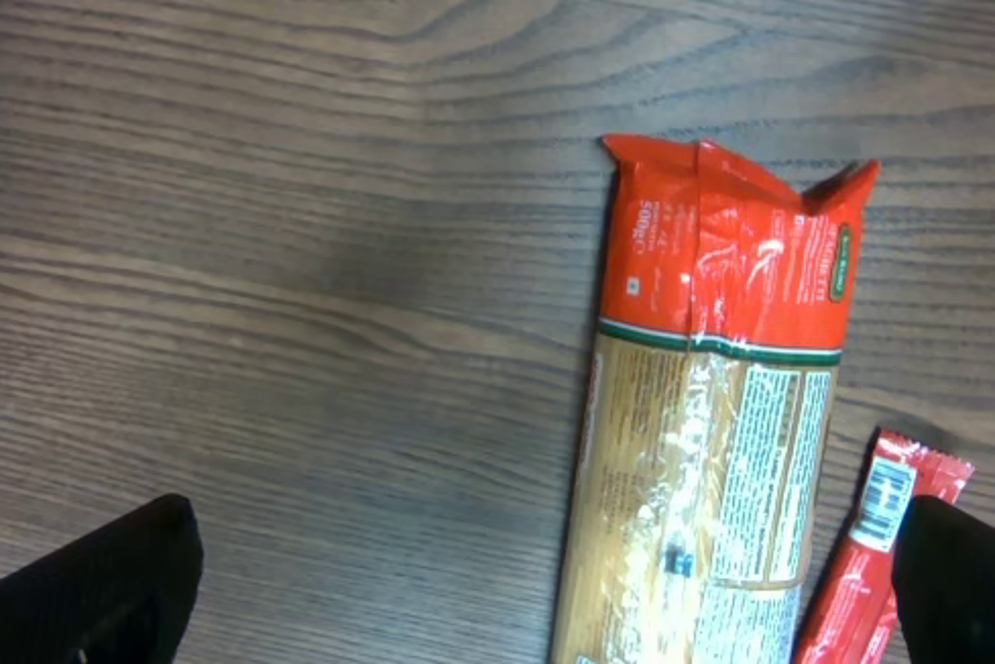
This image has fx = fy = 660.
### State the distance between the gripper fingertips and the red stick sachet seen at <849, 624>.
The gap is 21 cm.

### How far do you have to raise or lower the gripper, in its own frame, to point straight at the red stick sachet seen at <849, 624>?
Move the gripper 15 cm down.

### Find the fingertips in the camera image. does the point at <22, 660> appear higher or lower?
The point at <22, 660> is lower in the camera image.

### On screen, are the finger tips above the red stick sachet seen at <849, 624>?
Yes.

